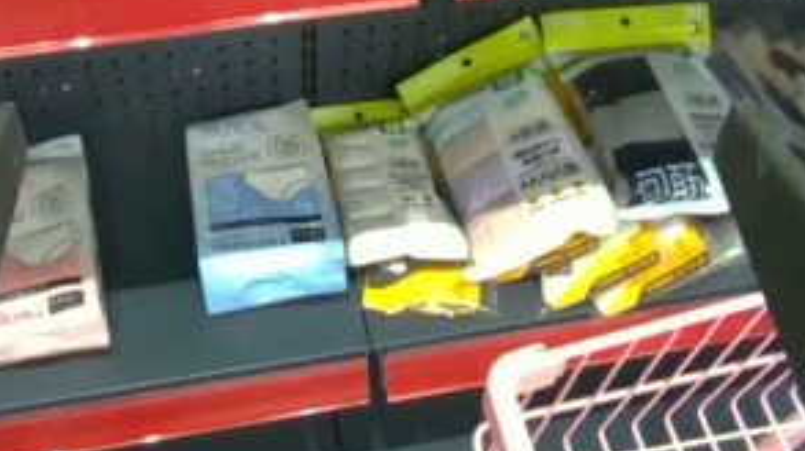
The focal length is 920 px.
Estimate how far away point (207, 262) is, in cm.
72.0
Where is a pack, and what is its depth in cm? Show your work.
Pixel: (273, 259)
Opposite edges: (194, 219), (329, 193)
Apparent span = √((329 − 194)² + (219 − 193)²) = 137 px
Actual span ≈ 11.3 cm
Distance = focal length × actual span ÷ apparent span = 920 × 11.3 ÷ 137 = 75.9 cm
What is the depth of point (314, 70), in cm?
83.7
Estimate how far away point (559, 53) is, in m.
0.817
